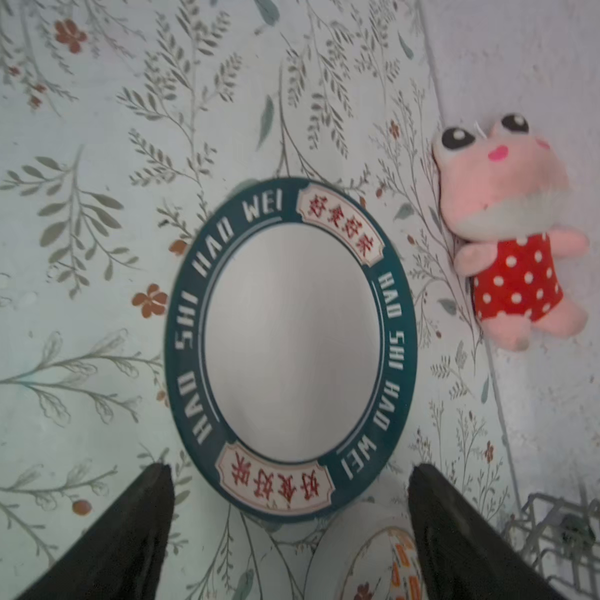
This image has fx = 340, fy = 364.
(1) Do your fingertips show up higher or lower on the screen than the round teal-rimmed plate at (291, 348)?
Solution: Lower.
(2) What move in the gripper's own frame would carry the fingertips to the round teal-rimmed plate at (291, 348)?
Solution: Right by 0.2 centimeters, down by 3.7 centimeters, forward by 11.2 centimeters.
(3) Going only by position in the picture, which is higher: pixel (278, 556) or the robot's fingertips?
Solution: The robot's fingertips.
